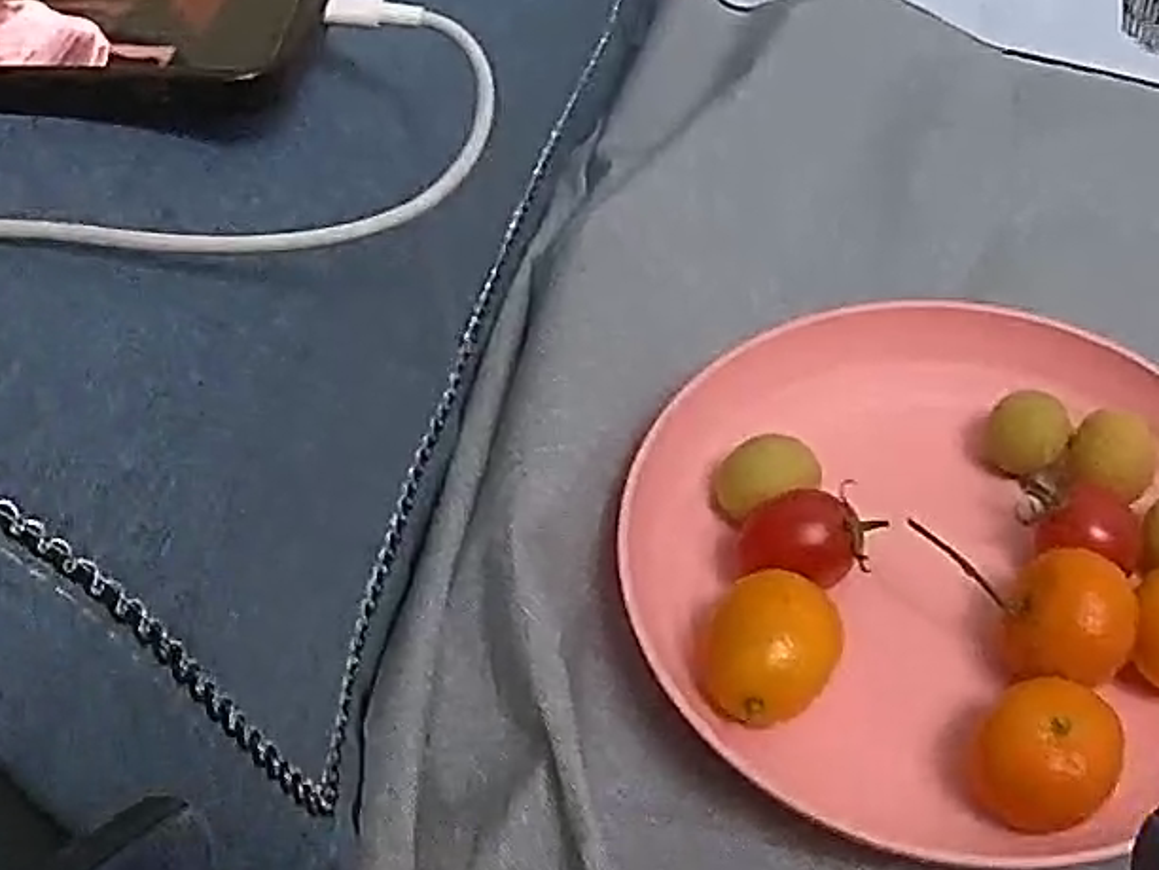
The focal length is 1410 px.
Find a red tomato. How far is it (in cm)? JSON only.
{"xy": [809, 527], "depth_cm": 38.1}
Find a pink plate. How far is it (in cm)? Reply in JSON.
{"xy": [892, 391], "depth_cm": 44.3}
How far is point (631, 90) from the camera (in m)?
0.558
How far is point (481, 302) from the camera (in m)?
0.428
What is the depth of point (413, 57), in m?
0.354
